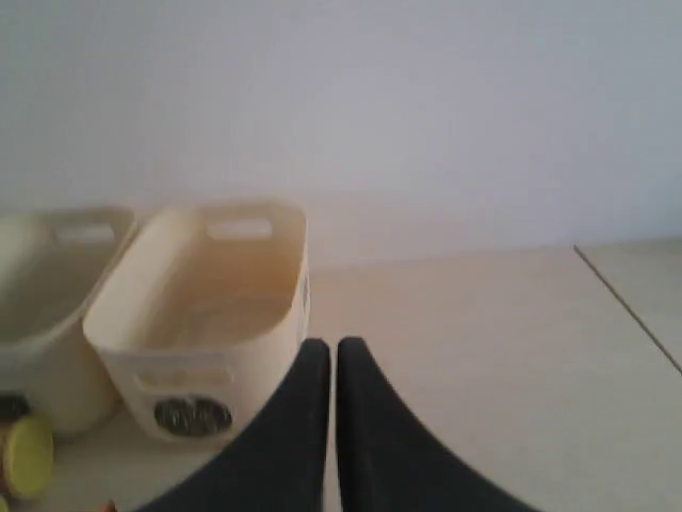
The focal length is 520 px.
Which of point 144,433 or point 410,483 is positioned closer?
point 410,483

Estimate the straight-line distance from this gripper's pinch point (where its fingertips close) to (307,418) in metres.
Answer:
0.038

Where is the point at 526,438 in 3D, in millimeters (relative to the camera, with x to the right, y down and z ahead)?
(168, 185, 476)

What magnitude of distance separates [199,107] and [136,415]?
0.319 metres

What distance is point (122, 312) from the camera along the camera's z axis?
1.640 ft

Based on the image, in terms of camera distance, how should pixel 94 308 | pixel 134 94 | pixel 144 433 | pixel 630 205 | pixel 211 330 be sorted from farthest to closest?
1. pixel 630 205
2. pixel 211 330
3. pixel 134 94
4. pixel 144 433
5. pixel 94 308

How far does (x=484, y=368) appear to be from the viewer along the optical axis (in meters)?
0.549

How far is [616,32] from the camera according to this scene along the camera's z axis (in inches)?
22.04

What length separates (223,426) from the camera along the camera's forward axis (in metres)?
0.466

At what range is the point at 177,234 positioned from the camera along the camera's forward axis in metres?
0.606

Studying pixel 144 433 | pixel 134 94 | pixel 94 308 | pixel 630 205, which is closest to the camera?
pixel 94 308

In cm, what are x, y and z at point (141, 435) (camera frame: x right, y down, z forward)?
(-19.1, 19.5, 51.1)

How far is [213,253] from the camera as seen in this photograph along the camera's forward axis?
25.12 inches

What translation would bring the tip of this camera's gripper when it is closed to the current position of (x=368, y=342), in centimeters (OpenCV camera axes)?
(3.3, 9.3, 47.4)

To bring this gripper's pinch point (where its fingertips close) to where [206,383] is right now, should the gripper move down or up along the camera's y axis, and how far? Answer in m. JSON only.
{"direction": "down", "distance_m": 0.092}

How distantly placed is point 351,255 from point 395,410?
621 mm

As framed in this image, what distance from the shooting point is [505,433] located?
48.2cm

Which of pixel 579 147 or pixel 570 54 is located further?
pixel 579 147

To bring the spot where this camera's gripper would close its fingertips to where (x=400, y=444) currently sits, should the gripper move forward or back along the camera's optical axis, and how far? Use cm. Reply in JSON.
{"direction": "back", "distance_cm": 4.5}

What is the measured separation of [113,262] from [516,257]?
498 mm

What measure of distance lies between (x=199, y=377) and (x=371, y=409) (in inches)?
15.07

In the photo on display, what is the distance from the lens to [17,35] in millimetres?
524

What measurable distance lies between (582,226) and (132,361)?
575 millimetres

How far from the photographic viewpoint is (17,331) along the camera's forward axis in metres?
0.623

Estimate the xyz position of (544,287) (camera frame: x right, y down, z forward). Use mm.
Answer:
(252, 67, 653)

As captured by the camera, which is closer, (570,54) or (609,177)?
(570,54)

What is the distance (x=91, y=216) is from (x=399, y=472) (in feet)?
2.114
